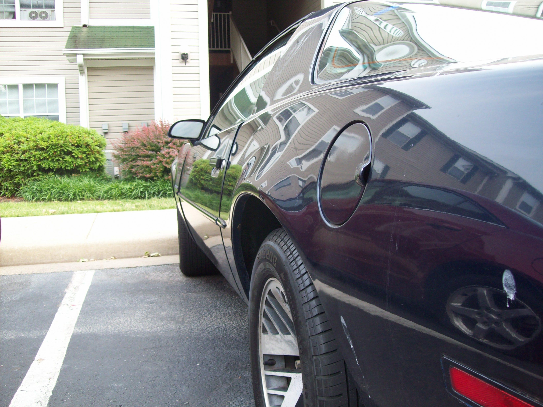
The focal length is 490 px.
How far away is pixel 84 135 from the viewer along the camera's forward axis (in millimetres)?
9945

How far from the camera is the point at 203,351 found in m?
2.96

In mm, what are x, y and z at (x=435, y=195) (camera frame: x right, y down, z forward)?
(336, -16, 1010)

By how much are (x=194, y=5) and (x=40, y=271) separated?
23.7 ft

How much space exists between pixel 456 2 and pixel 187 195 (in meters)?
1.97

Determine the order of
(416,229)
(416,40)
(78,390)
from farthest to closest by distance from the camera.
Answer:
(78,390)
(416,40)
(416,229)

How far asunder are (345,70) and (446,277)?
3.48 feet

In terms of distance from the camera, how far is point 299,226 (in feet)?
4.82

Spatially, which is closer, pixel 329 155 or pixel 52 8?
pixel 329 155

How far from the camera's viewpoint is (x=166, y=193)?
29.2 ft

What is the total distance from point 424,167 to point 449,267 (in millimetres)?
224

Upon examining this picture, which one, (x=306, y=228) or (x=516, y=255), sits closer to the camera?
(x=516, y=255)

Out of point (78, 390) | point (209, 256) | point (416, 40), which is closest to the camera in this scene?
point (416, 40)

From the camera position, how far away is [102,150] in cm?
1045

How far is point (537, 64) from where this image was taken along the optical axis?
3.26 feet

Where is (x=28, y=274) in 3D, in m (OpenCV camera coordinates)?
(-2.30, 0.67, 4.66)

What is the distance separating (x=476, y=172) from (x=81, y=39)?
42.0 ft

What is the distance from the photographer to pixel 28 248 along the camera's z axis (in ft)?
16.6

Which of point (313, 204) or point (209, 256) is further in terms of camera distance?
point (209, 256)

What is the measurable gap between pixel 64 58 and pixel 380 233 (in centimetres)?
1340

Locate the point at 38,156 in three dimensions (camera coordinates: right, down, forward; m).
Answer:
(-4.39, -0.90, 9.32)

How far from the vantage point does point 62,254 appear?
5.13 metres

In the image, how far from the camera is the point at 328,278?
1.32 meters
